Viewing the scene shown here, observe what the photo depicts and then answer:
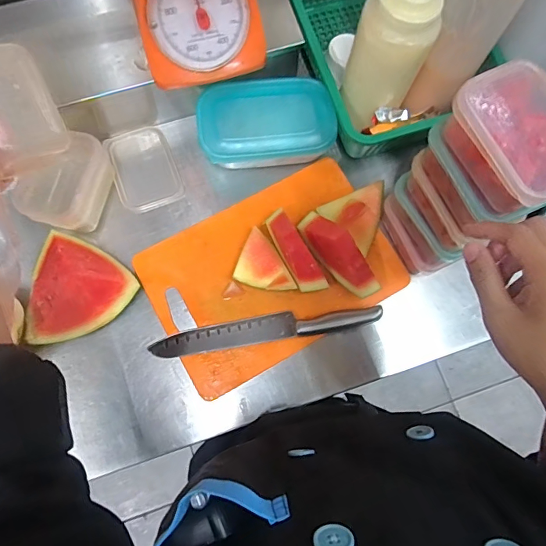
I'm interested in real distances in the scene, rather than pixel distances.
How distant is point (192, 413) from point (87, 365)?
0.135 m

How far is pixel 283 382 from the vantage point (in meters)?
0.503

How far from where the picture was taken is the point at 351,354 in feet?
1.707

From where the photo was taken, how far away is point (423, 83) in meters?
0.505

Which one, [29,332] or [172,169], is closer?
[29,332]

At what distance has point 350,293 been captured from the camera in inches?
20.74

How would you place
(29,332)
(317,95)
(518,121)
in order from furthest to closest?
(317,95) → (29,332) → (518,121)

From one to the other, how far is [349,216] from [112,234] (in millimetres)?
303

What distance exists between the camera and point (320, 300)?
525 millimetres

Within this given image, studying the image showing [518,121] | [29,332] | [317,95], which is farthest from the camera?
[317,95]

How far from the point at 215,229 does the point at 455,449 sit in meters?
0.365

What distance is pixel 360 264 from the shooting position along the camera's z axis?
1.594 feet

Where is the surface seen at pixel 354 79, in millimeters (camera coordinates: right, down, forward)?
(94, -224, 496)

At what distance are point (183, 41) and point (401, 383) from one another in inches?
45.18

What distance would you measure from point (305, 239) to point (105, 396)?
29.8 centimetres

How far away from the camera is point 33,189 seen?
0.517 m

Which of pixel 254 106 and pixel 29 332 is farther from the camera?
pixel 254 106

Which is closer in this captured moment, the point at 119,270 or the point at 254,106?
the point at 119,270

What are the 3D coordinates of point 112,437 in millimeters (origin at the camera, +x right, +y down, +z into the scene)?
(-181, 186, 485)

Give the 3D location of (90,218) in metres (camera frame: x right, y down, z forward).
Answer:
(-0.215, -0.064, 0.506)

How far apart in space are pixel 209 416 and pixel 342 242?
248mm

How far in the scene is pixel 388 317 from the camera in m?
0.621

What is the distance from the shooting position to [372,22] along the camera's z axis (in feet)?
1.411
